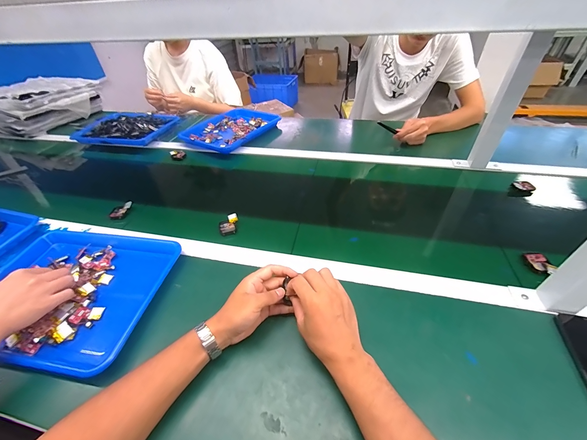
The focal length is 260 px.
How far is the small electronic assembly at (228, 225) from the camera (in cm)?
58.5
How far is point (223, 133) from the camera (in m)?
0.960
